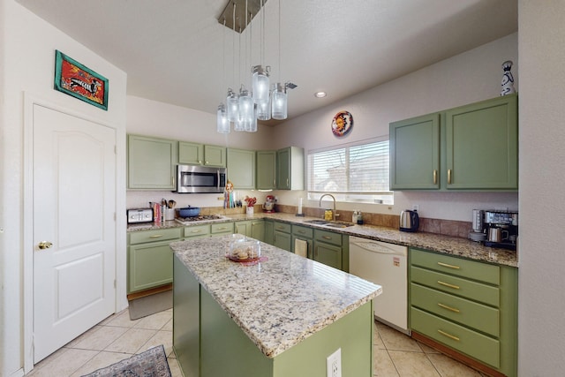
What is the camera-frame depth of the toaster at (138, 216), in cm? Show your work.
Opposite edges: (126, 216), (153, 214)
True size across the line of sight ≈ 37.2 cm
Size in pixels = √((153 - 126)² + (216 - 214)²) = 27 px
Focal length ≈ 220 px
Distance = focal length × true size / size in pixels = 220 × 37.2 / 27 = 303.1 cm
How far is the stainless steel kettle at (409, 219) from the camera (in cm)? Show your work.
Opposite edges: (409, 209), (409, 232)
True size across the line of sight ≈ 25.7 cm
Size in pixels = 232 - 209 = 23 px
Distance = focal length × true size / size in pixels = 220 × 25.7 / 23 = 245.8 cm
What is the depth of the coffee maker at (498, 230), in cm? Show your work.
Opposite edges: (500, 210), (500, 248)
True size across the line of sight ≈ 31.1 cm
Size in pixels = 248 - 210 = 38 px
Distance = focal length × true size / size in pixels = 220 × 31.1 / 38 = 180.1 cm
